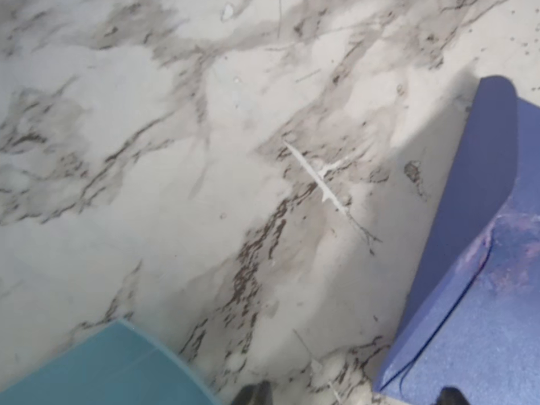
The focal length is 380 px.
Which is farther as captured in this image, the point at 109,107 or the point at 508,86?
the point at 109,107

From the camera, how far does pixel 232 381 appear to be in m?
0.13

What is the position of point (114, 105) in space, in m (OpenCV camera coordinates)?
(-0.051, -0.031, 0.143)

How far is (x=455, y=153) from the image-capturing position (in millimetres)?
129

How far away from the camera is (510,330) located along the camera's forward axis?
0.12m

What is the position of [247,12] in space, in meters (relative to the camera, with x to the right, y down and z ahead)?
(-0.007, -0.065, 0.141)

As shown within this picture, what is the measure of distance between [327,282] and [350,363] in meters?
0.03

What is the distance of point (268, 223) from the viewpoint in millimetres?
134

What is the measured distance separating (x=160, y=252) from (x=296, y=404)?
6.5 centimetres

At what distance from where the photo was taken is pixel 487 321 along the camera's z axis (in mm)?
124

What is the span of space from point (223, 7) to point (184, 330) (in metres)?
0.11

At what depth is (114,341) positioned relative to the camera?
0.439ft

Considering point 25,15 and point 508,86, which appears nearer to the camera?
point 508,86

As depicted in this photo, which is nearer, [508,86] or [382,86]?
[508,86]

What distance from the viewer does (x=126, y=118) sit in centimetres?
14.2

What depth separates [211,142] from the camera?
0.454 feet

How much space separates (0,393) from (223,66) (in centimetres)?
11.7

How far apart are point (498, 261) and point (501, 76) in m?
0.06

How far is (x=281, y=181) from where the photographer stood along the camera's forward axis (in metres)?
0.14

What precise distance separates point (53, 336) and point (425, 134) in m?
0.14

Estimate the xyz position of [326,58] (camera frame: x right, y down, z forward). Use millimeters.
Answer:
(21, -49, 137)
